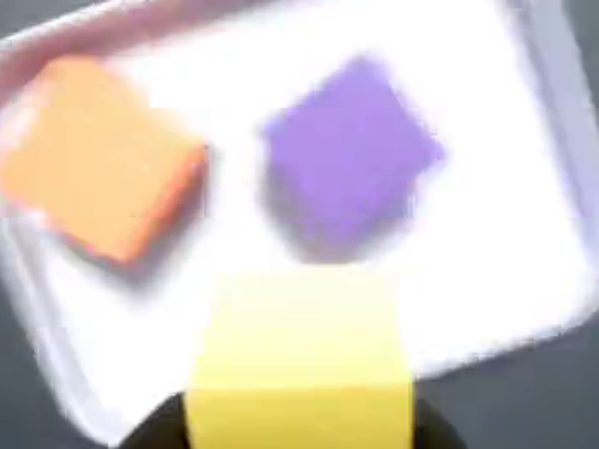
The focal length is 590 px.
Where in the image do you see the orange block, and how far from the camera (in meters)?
(96, 156), 0.129 meters

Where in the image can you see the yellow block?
(297, 408)

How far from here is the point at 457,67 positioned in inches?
5.68

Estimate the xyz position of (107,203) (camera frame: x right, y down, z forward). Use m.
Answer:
(-0.042, -0.005, 0.130)

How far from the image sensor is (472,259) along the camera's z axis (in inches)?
6.02

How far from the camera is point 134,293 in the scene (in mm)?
155

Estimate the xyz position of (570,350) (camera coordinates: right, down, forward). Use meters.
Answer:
(0.066, 0.031, 0.148)

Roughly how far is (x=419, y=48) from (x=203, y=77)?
54mm

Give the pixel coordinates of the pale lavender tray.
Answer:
(548, 24)

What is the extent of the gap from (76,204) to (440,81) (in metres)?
0.09

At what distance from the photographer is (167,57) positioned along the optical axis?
145 mm

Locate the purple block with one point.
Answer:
(352, 146)

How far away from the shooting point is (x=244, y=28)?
0.475 ft

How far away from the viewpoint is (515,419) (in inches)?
5.89

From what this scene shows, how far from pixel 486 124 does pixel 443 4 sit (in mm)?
32

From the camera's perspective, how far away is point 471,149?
0.486ft

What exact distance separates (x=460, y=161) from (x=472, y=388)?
55mm

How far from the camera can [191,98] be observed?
14.6cm
